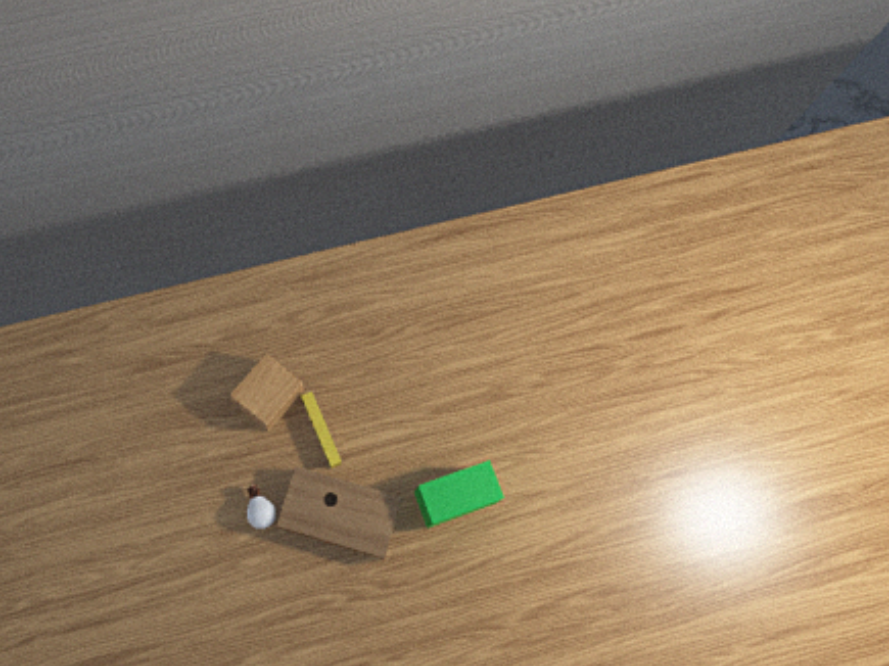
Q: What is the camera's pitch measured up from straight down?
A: approx. 17°
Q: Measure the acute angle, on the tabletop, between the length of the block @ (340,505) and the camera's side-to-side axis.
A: approx. 15°
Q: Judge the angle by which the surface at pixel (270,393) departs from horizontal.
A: approx. 0°
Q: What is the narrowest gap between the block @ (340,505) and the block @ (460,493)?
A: approx. 2 centimetres
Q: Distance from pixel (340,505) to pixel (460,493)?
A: approx. 13 centimetres
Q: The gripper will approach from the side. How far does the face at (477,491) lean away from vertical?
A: approx. 90°
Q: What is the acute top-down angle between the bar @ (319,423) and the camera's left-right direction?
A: approx. 65°
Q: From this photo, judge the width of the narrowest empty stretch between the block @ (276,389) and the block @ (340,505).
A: approx. 5 centimetres
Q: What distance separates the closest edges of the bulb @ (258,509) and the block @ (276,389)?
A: approx. 6 centimetres
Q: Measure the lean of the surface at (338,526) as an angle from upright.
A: approx. 90°
